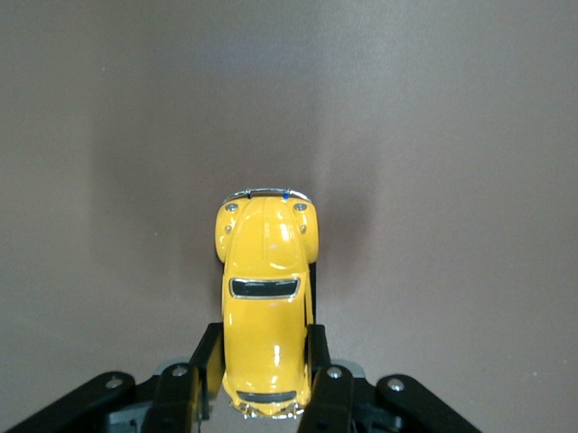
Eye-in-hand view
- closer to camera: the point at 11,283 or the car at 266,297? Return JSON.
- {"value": "car at 266,297"}
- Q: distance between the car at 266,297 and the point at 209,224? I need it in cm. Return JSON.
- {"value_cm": 5.3}
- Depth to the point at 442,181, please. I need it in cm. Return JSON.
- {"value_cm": 17.2}
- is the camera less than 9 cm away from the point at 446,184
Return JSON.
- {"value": false}
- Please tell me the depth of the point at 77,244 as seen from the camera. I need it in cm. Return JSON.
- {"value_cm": 17.2}
